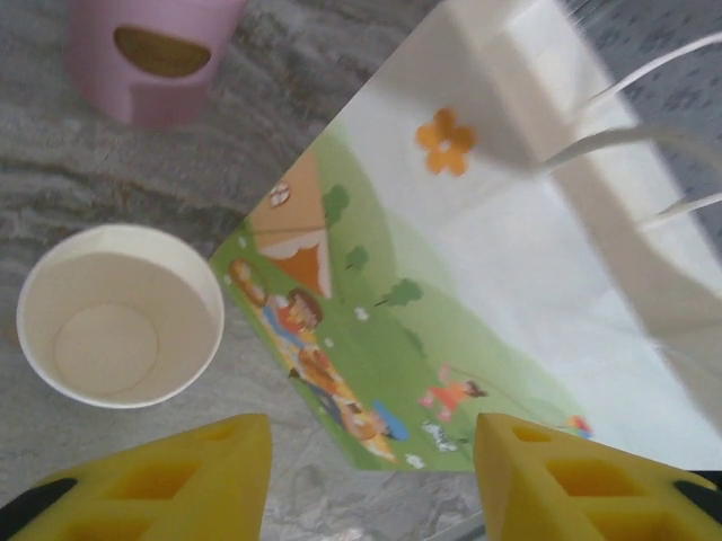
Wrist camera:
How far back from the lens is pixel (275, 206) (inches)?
10.3 inches
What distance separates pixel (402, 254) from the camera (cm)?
21.0 centimetres
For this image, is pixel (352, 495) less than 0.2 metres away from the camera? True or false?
False
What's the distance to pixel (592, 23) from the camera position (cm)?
82.6 centimetres
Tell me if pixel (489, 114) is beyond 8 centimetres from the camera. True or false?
True
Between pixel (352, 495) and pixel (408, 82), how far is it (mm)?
319 millimetres
